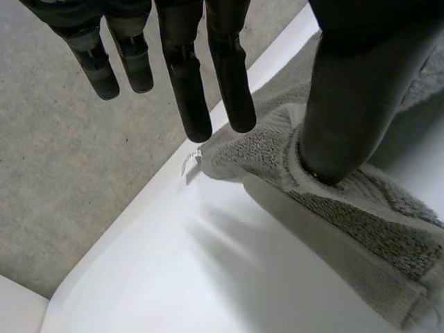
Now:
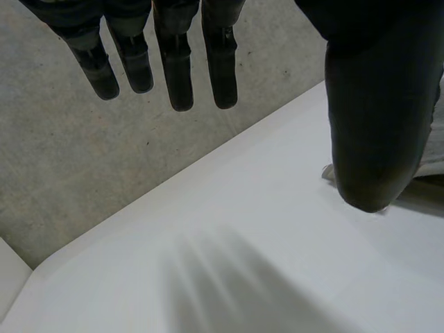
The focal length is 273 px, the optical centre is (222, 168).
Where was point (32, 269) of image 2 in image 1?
[48, 299]
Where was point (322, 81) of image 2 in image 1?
[286, 27]
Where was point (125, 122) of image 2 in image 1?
[97, 124]
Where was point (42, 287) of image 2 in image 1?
[62, 312]
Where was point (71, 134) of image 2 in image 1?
[44, 152]
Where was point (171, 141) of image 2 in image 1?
[150, 131]
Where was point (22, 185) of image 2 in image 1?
[10, 219]
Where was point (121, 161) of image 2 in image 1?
[104, 165]
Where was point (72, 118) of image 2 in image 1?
[39, 136]
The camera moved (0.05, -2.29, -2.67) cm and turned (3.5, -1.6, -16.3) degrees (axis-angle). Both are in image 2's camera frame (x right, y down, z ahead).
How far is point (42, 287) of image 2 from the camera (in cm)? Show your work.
Same point in image 1: (62, 312)
Lens distortion: small
Corrected for the turn = (62, 312) rotated by (-3.5, 1.6, 16.3) degrees = (31, 280)
Disparity in x = 31 - 42 = -11 px
Pixels from centre = 31 - 222 = -191 px
Depth = (focal length * move right - pixels from centre * move ahead) / disparity = (273 * 0.05 - (-191) * (-2.67)) / (-11) = (13.65 - 509.97) / (-11) = -496.32 / (-11) = 45.1 cm
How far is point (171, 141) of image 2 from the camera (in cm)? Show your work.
Same point in image 1: (150, 131)
Lens distortion: small
Corrected for the turn = (150, 131) rotated by (-3.5, 1.6, 16.3) degrees = (169, 130)
Disparity in y = 130 - 141 = -11 px
Pixels from centre = 130 - 168 = -38 px
Depth = (focal length * move down - pixels from centre * move ahead) / disparity = (273 * (-2.29) - (-38) * (-2.67)) / (-11) = (-625.17 - 101.46) / (-11) = -726.63 / (-11) = 66.1 cm
